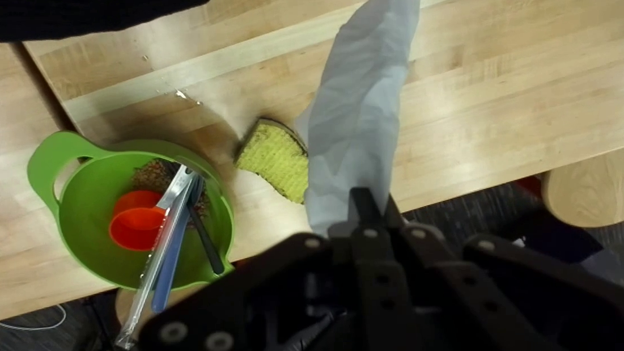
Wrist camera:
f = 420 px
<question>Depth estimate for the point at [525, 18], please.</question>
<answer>Close to 468 mm.</answer>
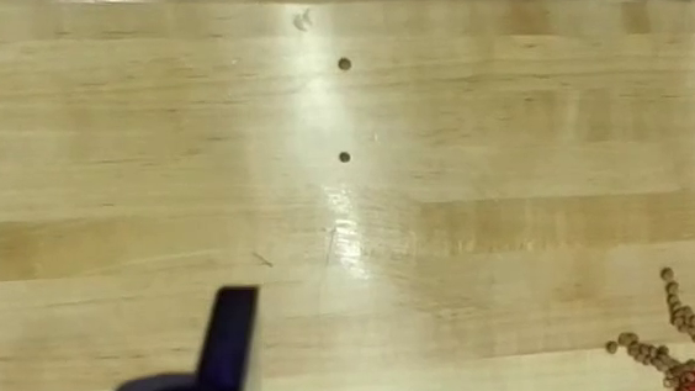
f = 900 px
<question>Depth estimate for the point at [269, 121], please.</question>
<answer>Close to 415 mm.</answer>
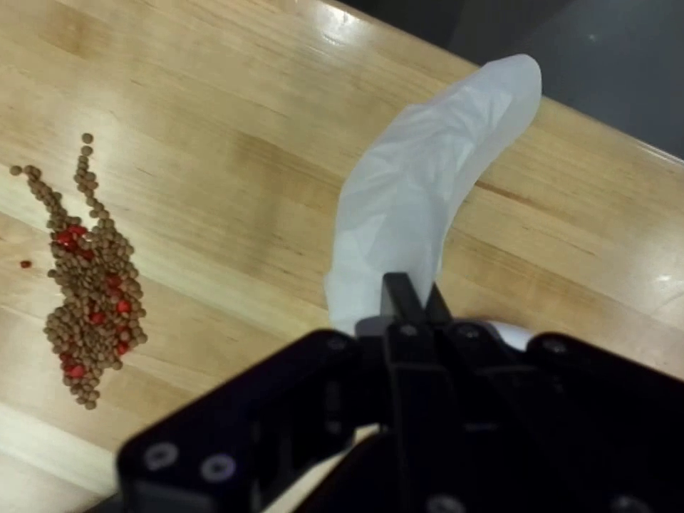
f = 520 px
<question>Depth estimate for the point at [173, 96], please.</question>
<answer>Close to 316 mm.</answer>
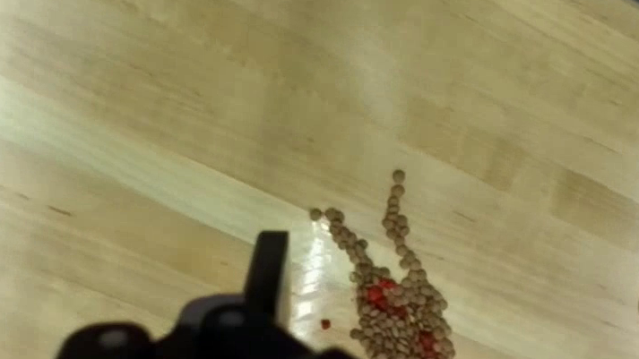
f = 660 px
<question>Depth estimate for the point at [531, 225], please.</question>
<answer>Close to 347 mm.</answer>
